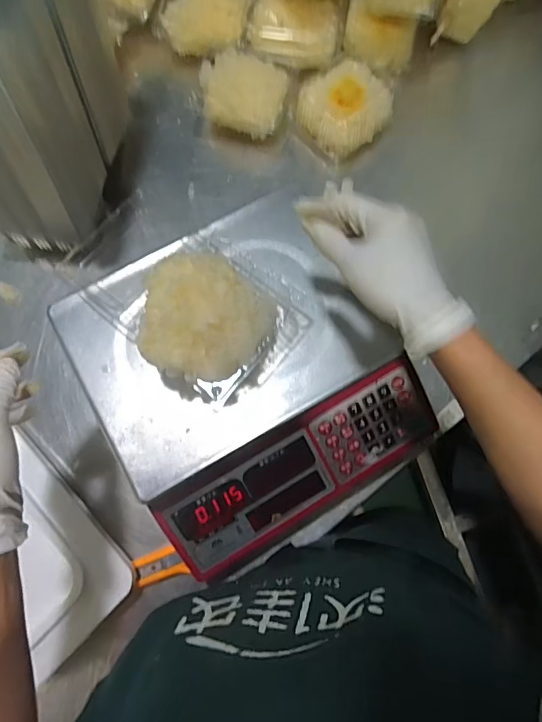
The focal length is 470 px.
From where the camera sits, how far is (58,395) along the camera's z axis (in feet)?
1.841

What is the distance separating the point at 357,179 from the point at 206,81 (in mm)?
237

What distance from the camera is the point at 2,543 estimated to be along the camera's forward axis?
31.2 centimetres

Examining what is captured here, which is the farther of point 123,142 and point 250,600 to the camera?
point 123,142

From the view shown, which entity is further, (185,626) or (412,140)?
(412,140)

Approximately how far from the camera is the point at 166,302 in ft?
1.281

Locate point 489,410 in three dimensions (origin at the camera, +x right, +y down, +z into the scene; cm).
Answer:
(14.9, 3.4, 32.0)

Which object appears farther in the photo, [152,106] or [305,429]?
[152,106]

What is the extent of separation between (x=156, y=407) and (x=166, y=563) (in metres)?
0.172

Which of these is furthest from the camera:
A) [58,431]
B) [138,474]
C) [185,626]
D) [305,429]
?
[58,431]

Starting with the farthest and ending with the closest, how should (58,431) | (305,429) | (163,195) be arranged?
(163,195) → (58,431) → (305,429)

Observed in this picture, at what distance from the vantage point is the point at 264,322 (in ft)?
1.427

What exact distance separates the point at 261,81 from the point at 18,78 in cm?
31.2

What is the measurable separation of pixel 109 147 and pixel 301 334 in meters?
0.362

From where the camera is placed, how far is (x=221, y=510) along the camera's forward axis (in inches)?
18.16

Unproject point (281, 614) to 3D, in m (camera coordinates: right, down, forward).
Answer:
(0.007, 0.165, 0.306)

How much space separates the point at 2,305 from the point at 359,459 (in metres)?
0.469

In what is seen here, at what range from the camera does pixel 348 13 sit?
0.632m

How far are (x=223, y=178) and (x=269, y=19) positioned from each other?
22.8 centimetres

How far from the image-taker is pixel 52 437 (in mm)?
542

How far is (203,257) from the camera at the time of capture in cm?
41.5

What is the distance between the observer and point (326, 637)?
0.273m

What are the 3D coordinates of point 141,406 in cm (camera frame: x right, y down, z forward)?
(-12.2, 4.3, 44.2)
